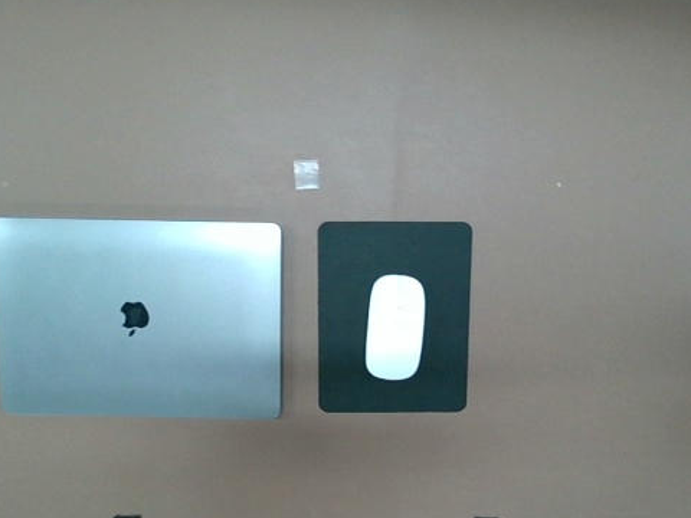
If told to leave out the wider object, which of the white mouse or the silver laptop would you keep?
the white mouse
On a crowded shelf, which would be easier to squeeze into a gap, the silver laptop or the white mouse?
the white mouse
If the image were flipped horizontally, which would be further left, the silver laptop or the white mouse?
the white mouse
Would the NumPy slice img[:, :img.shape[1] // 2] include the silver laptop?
yes
